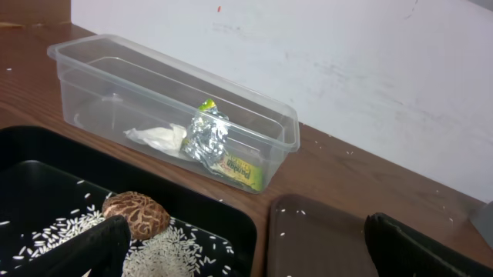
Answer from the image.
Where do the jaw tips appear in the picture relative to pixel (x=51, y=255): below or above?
above
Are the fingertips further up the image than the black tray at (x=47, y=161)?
no
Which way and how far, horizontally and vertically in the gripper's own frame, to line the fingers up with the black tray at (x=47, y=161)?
0.216 m to the left; 0.067 m down
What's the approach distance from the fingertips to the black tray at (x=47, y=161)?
0.157 m
